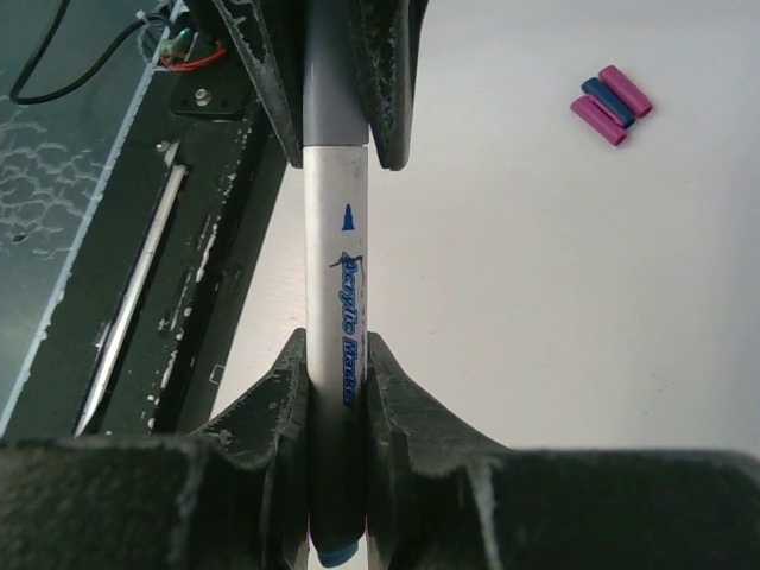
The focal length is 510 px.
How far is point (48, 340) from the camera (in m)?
0.393
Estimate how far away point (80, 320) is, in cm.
39.1
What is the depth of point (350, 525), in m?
0.104
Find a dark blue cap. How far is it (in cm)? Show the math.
Location: (595, 88)
Endpoints: (586, 80), (632, 123)
Span in the image = sqrt((632 - 586)**2 + (123 - 80)**2) = 63 px
True span ~ 4.2 cm
Distance from the camera = focal length * true span / span in the image = 510 * 4.2 / 63 = 34.0 cm
